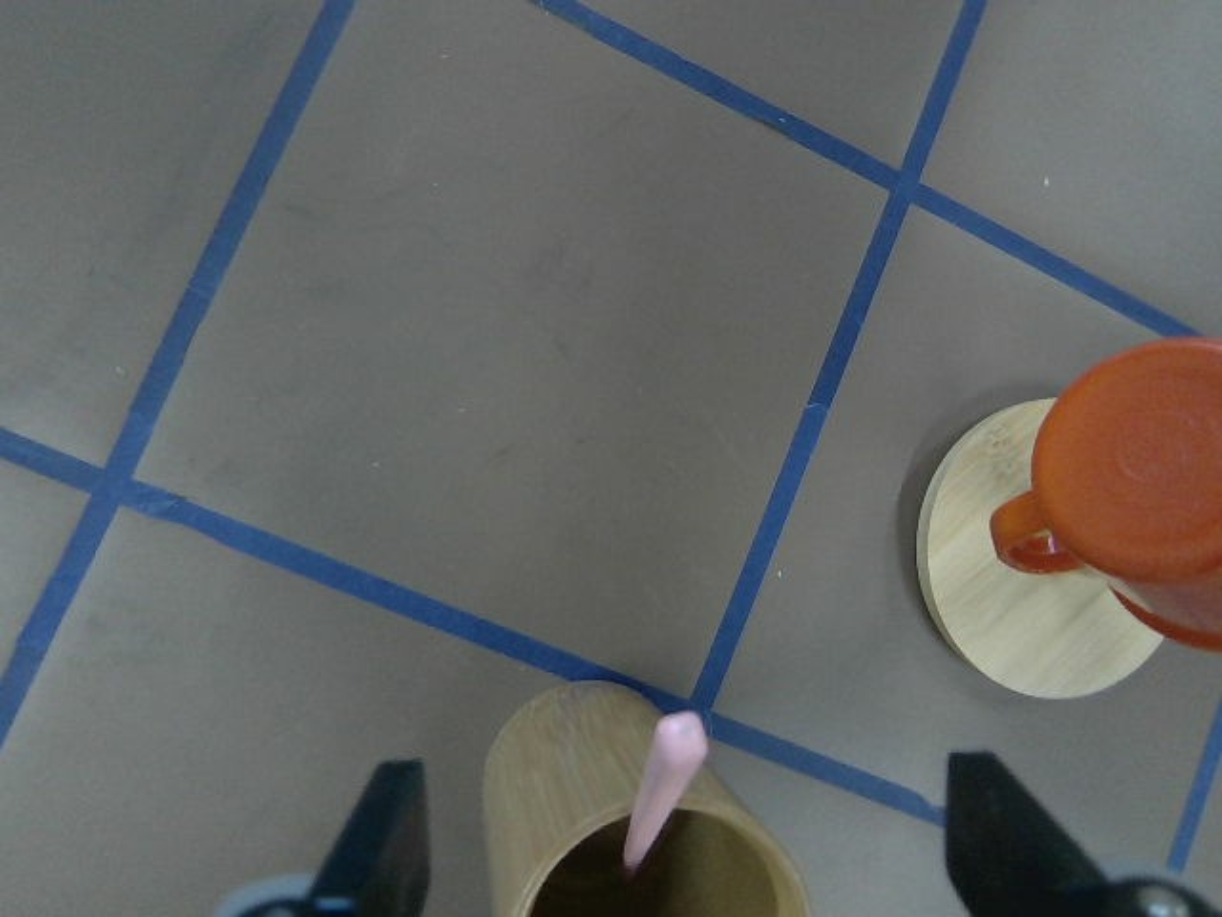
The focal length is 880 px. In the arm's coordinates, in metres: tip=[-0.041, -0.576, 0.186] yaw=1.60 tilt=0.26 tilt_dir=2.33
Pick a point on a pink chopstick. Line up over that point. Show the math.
Pink chopstick: pixel (653, 789)
Where the gripper would land: (679, 782)
Error right in the picture: about -0.003 m
Error up in the picture: about -0.003 m
Picture right, in the arm's axes = (cos(yaw), sin(yaw)) = (cos(1.60), sin(1.60)) = (-0.029, 1.000)
Picture up, in the arm's axes = (-sin(yaw), cos(yaw)) = (-1.000, -0.029)
Move = error right * picture right + error up * picture up = -0.003 * (-0.029, 1.000) + (-0.003) * (-1.000, -0.029) = (0.003, -0.003) m
Target = tip + move = (-0.041, -0.576) + (0.003, -0.003) = (-0.038, -0.579) m
Distance to move = sqrt(0.003^2 + (-0.003)^2) = 0.004 m
Lined up already (within 0.02 m)? 0.004 < 0.02, so yes
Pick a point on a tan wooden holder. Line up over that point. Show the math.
Tan wooden holder: pixel (545, 784)
Where the gripper would land: (679, 782)
Error right in the picture: about -0.014 m
Error up in the picture: about -0.029 m
Picture right, in the arm's axes = (cos(yaw), sin(yaw)) = (cos(1.60), sin(1.60)) = (-0.029, 1.000)
Picture up, in the arm's axes = (-sin(yaw), cos(yaw)) = (-1.000, -0.029)
Move = error right * picture right + error up * picture up = -0.014 * (-0.029, 1.000) + (-0.029) * (-1.000, -0.029) = (0.029, -0.013) m
Target = tip + move = (-0.041, -0.576) + (0.029, -0.013) = (-0.012, -0.589) m
Distance to move = sqrt(0.029^2 + (-0.013)^2) = 0.032 m
Lined up already (within 0.02 m)? 0.032 >= 0.02, so no
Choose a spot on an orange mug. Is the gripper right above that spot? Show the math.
Orange mug: pixel (1144, 459)
Where the gripper would land: (679, 782)
Error right in the picture: about 0.136 m
Error up in the picture: about 0.062 m
Picture right, in the arm's axes = (cos(yaw), sin(yaw)) = (cos(1.60), sin(1.60)) = (-0.029, 1.000)
Picture up, in the arm's axes = (-sin(yaw), cos(yaw)) = (-1.000, -0.029)
Move = error right * picture right + error up * picture up = 0.136 * (-0.029, 1.000) + 0.062 * (-1.000, -0.029) = (-0.066, 0.134) m
Target = tip + move = (-0.041, -0.576) + (-0.066, 0.134) = (-0.107, -0.442) m
Distance to move = sqrt((-0.066)^2 + 0.134^2) = 0.149 m
Lined up (within 0.02 m)? 0.149 >= 0.02, so no
